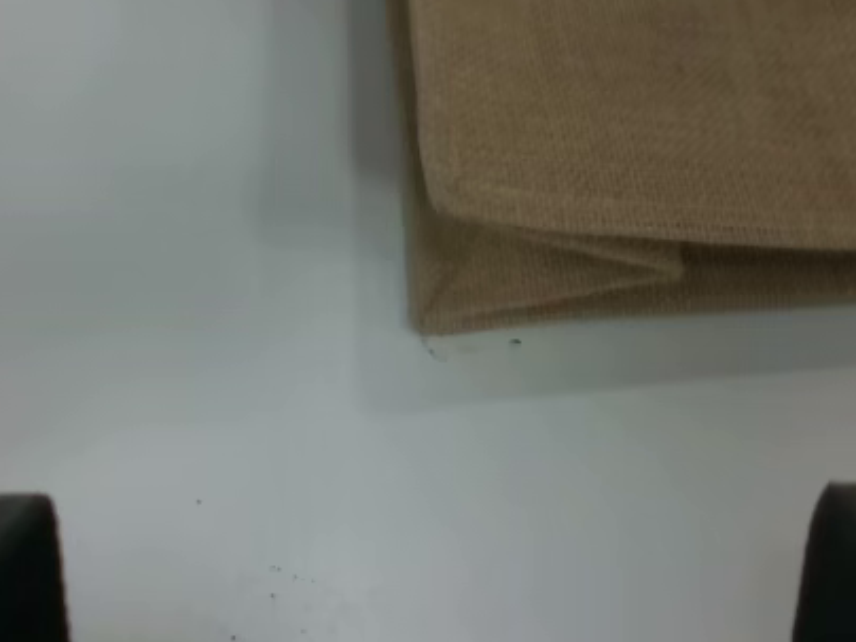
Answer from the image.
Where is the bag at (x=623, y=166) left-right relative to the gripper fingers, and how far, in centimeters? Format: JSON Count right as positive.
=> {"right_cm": 5.7}
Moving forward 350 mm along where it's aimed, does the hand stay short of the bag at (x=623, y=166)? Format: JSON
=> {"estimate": false}
